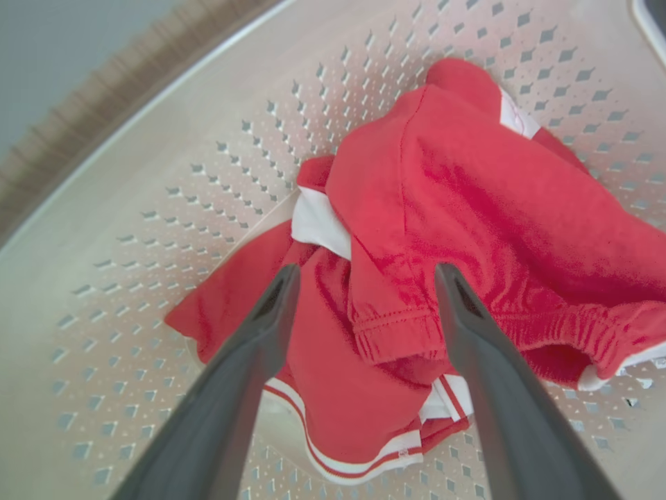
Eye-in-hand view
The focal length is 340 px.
The spot at 37,435 and the spot at 275,223: which of them is farther from the lens? -> spot at 275,223
I need to know if the spot at 260,224 is closer than 30 cm to the camera. Yes or no? -> yes
Calculate the distance from the spot at 36,53 to the spot at 275,223. Report lengths in centimetres. -> 17.6
